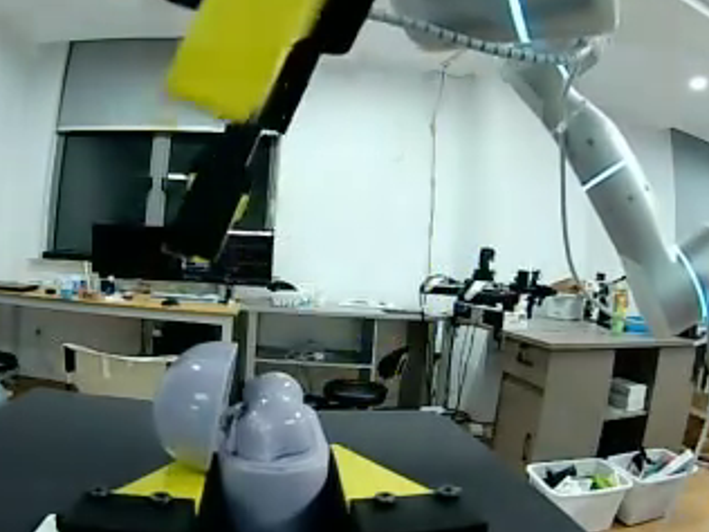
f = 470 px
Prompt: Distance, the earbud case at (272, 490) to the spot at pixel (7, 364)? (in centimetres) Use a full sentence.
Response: The estimated distance from the spot at pixel (7, 364) to the earbud case at (272, 490) is 243.0 centimetres.

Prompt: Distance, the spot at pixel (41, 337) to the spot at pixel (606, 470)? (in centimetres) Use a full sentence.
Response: The estimated distance from the spot at pixel (606, 470) to the spot at pixel (41, 337) is 319.5 centimetres.

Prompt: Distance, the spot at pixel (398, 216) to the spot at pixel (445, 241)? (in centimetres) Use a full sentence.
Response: The estimated distance from the spot at pixel (445, 241) to the spot at pixel (398, 216) is 36.6 centimetres.

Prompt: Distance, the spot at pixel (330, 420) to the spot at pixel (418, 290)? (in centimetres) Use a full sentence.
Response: The estimated distance from the spot at pixel (418, 290) to the spot at pixel (330, 420) is 247.2 centimetres.

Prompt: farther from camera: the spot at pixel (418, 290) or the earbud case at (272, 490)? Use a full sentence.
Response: Between the spot at pixel (418, 290) and the earbud case at (272, 490), the one lying at greater depth is the spot at pixel (418, 290).

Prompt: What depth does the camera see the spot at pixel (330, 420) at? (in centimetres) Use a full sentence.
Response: From the lens, the spot at pixel (330, 420) is about 67.6 centimetres away.

